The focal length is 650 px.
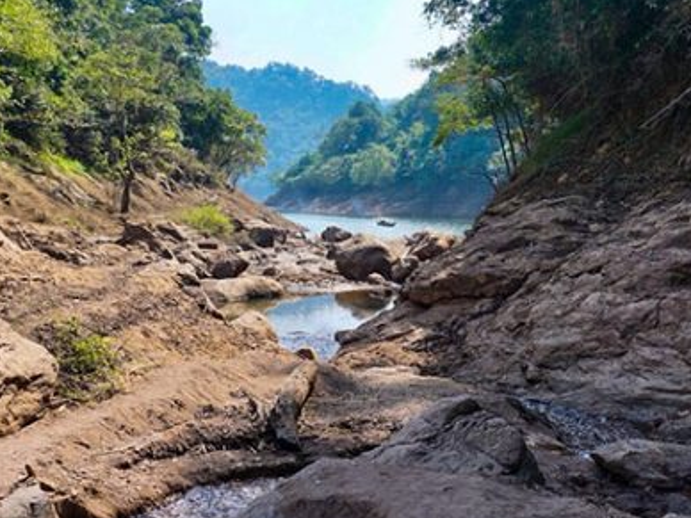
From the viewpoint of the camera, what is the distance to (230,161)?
60.0 meters

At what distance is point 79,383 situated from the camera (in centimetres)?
866

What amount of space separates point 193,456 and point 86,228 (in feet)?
66.3

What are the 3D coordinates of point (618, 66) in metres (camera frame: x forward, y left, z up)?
(16.66, -7.27, 5.11)

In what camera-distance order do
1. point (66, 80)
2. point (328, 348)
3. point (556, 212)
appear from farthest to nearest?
point (66, 80) > point (328, 348) > point (556, 212)

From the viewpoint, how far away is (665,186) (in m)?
13.0

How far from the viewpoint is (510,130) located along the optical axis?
2779 centimetres

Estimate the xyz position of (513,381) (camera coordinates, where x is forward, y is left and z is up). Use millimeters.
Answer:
(10984, -2858, -2066)

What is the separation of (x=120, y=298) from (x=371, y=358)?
484 cm

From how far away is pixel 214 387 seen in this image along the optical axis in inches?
373

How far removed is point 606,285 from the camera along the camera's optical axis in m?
11.0

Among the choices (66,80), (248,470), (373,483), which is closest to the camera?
(373,483)

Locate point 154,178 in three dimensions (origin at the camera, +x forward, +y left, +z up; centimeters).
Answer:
(4381, 1250, 534)

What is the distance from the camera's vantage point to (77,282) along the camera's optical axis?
1188 centimetres

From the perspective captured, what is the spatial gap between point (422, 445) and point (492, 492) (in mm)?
1346

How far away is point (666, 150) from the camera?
13.9 meters

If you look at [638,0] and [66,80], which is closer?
[638,0]

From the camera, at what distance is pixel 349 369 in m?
12.5

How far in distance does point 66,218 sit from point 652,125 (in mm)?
20820

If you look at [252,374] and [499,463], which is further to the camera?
[252,374]

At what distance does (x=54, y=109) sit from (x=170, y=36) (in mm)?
29439

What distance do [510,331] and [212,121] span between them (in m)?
47.2

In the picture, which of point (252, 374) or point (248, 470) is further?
point (252, 374)
